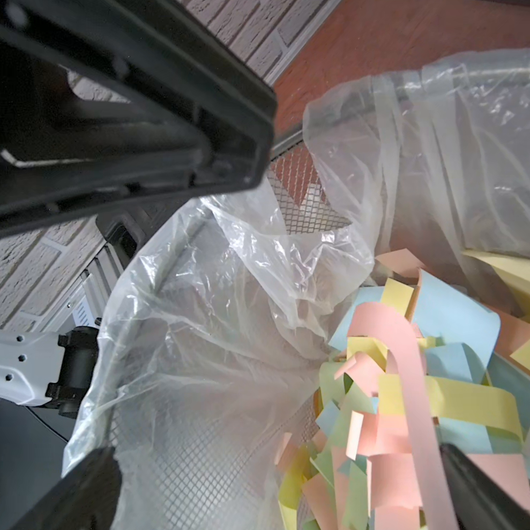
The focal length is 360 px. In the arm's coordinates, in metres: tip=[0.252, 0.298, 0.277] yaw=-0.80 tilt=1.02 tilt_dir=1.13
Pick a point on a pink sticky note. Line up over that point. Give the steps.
Pink sticky note: pixel (396, 521)
Going straight down, the gripper lands at: (376, 463)
Offset right in the picture ≈ 0.007 m
Offset up in the picture ≈ -0.020 m
Picture right, in the arm's axes = (cos(yaw), sin(yaw)) = (cos(-0.80), sin(-0.80)) = (0.697, -0.717)
Picture up, in the arm's axes = (-sin(yaw), cos(yaw)) = (0.717, 0.697)
Move = offset right × picture right + offset up × picture up = 0.007 × (0.697, -0.717) + (-0.020) × (0.717, 0.697) = (-0.009, -0.019) m
New position = tip + move = (0.252, 0.298) + (-0.009, -0.019) = (0.243, 0.279) m
Length of the move = √((-0.009)² + (-0.019)²) = 0.021 m
Lined up before the move (within 0.02 m)? 0.021 ≥ 0.02, so no
